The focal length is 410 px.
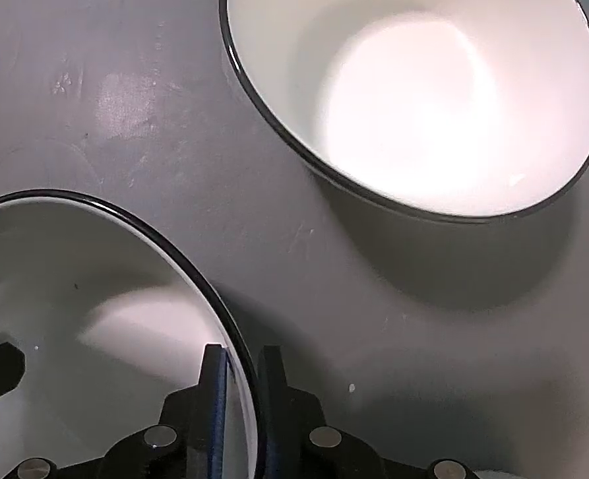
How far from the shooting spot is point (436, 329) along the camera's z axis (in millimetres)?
161

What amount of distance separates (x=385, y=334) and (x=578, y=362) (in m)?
0.110

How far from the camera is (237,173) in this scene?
0.162 metres

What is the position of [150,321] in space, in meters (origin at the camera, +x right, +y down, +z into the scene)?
(-0.050, 0.029, 0.134)

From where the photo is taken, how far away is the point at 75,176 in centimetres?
15.9

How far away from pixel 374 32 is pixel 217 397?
0.152 metres

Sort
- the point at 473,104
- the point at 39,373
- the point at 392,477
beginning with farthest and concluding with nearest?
1. the point at 473,104
2. the point at 39,373
3. the point at 392,477

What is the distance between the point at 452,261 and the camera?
16.2 centimetres

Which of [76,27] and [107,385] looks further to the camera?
[76,27]

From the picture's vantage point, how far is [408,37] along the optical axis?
0.156 m

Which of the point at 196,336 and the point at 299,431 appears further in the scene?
the point at 196,336

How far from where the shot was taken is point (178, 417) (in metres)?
0.082

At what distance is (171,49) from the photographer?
0.164 metres

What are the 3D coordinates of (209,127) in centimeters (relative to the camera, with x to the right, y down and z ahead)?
(-3.5, -4.7, 16.3)

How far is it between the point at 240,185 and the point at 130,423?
0.103 meters

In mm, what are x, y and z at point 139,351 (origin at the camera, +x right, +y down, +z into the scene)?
(-54, 40, 133)

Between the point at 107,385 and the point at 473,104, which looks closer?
the point at 107,385

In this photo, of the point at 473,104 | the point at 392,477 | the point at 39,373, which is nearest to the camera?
the point at 392,477

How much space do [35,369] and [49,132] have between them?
108 millimetres

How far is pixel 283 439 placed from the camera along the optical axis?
7.7 cm

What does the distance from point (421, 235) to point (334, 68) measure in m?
0.076

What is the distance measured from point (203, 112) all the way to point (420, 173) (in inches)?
3.62

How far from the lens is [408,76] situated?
6.19 inches
